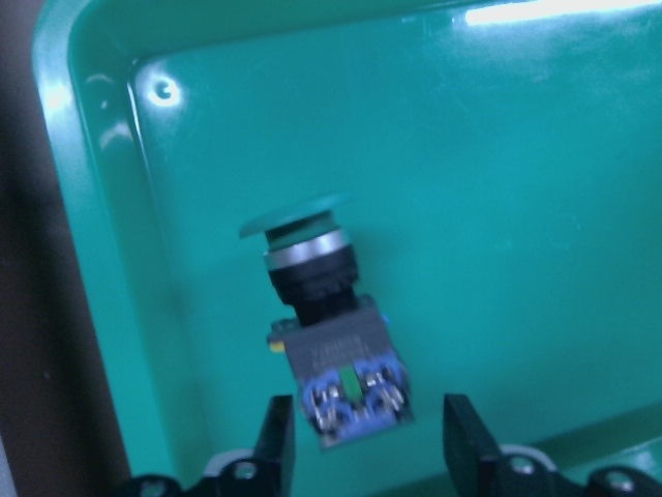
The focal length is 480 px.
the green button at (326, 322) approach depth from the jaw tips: 0.9 cm
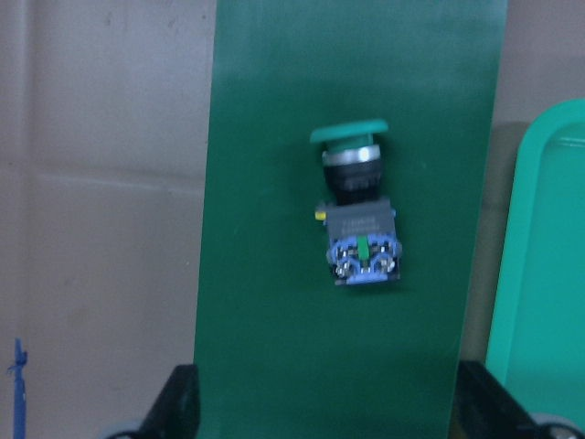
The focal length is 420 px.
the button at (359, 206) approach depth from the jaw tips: 6.3 cm
